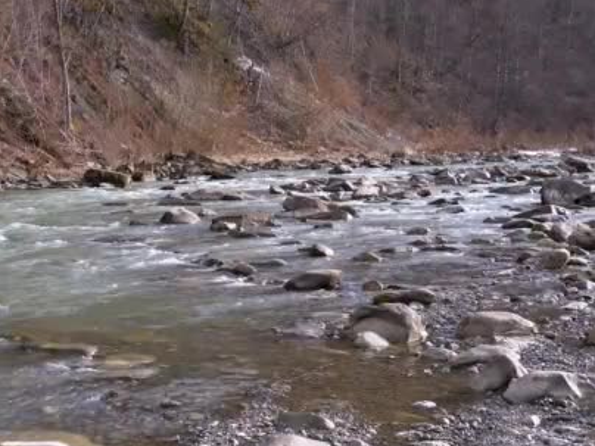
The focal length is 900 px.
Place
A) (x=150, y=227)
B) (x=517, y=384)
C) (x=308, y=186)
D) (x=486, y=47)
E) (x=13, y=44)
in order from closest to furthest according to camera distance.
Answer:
(x=517, y=384) → (x=150, y=227) → (x=308, y=186) → (x=13, y=44) → (x=486, y=47)

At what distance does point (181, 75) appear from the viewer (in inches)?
1238

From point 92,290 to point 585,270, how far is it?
4725 mm

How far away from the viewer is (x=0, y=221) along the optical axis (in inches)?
524

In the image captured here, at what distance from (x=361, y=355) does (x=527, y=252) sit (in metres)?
4.51

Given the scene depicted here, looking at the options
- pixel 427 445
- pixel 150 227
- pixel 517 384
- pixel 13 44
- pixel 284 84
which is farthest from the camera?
pixel 284 84

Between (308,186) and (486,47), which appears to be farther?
(486,47)

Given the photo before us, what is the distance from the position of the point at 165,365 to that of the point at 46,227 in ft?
25.4

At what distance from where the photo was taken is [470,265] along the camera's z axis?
369 inches

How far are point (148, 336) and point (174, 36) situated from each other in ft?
91.3

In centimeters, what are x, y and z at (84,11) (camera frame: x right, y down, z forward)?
(-703, -701, 2969)

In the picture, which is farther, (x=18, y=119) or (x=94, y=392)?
(x=18, y=119)

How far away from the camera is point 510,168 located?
90.2ft

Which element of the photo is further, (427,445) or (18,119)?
(18,119)

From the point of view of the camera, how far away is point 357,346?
6004 mm

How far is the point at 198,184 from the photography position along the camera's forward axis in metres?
20.5

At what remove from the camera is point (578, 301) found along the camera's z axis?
7399 millimetres

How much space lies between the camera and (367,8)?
5046cm

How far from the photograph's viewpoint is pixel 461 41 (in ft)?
177

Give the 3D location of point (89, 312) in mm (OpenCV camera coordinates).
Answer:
(-1664, 717, 7191)

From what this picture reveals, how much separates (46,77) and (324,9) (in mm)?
23950

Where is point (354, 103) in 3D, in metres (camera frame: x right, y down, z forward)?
(2.52, -5.31, 40.10)

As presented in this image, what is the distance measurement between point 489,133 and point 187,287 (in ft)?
128
